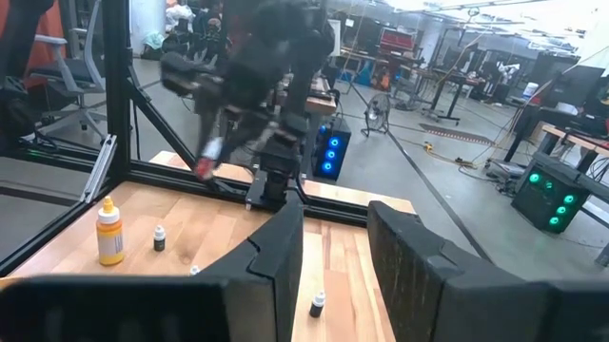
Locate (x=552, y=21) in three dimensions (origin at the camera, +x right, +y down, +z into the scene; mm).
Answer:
(3616, -2174, 4457)

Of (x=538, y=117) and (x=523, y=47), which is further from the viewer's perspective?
(x=523, y=47)

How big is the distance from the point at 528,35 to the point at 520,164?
6.967 ft

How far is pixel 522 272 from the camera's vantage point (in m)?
2.425

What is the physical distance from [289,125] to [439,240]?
0.583m

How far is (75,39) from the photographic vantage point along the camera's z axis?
2.619 metres

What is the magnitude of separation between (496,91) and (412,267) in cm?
615.2

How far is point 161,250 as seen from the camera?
1.784 feet

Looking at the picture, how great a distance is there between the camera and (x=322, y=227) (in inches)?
28.41

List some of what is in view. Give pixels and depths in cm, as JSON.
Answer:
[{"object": "small bottle", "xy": [317, 304], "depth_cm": 48.0}]

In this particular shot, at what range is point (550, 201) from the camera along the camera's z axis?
3142 mm

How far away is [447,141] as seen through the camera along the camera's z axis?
5167 millimetres

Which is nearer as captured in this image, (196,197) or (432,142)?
(196,197)

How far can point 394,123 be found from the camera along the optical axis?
5.412 metres

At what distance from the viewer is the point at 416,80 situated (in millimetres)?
5443

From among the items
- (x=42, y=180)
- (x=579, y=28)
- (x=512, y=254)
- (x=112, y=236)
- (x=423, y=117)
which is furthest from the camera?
(x=423, y=117)

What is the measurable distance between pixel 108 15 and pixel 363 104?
16.641 feet

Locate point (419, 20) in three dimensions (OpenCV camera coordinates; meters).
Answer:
(1.884, -2.458, 5.019)
